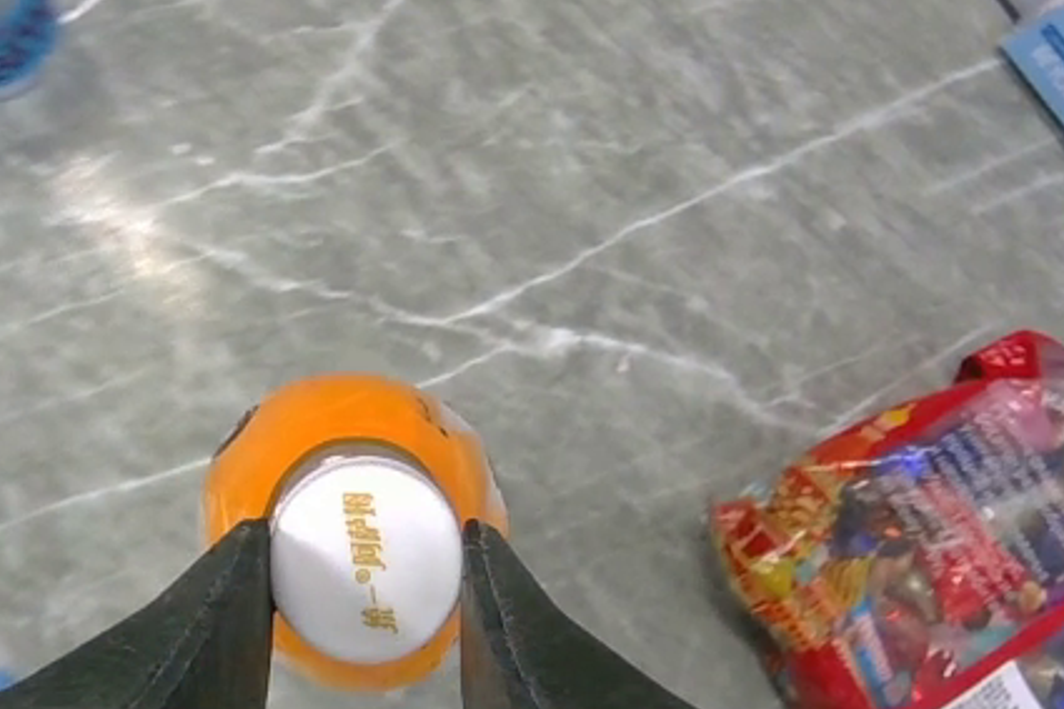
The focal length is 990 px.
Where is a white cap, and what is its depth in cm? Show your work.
Position in the image: (366, 549)
Opposite edges: (366, 447), (366, 662)
Span in the image = 662 - 447 = 215 px
Physical span: about 3.3 cm
Depth = focal length * physical span / span in the image = 990 * 3.3 / 215 = 15.2 cm
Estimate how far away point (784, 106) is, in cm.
44.6
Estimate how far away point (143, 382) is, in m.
0.40
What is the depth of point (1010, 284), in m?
0.46
